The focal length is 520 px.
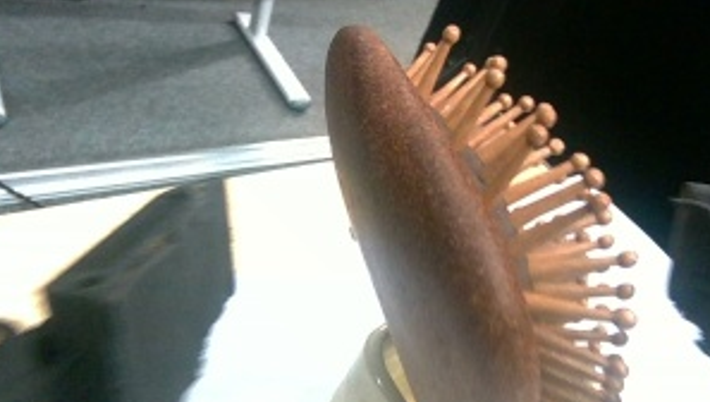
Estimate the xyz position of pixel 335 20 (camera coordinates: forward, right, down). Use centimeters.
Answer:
(202.6, -7.1, -70.5)

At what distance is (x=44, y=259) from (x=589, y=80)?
3.968ft

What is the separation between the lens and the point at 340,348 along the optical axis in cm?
29.6

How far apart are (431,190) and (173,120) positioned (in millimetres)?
1384

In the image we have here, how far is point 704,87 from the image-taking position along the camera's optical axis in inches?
38.90

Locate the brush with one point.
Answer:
(436, 262)

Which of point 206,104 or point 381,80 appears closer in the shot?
point 381,80

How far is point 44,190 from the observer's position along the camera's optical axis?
1.113m

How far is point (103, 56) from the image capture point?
146.6cm

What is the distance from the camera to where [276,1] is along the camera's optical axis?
1985 millimetres

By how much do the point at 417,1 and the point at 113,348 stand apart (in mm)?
2547

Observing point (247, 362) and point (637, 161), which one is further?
point (637, 161)

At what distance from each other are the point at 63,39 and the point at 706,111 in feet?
5.256

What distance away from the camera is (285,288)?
314mm

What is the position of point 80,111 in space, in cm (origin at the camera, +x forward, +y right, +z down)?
(129.9, -65.3, -21.6)

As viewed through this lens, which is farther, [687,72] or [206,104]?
[206,104]

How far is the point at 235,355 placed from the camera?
27.6cm

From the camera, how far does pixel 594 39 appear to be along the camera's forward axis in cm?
118.8
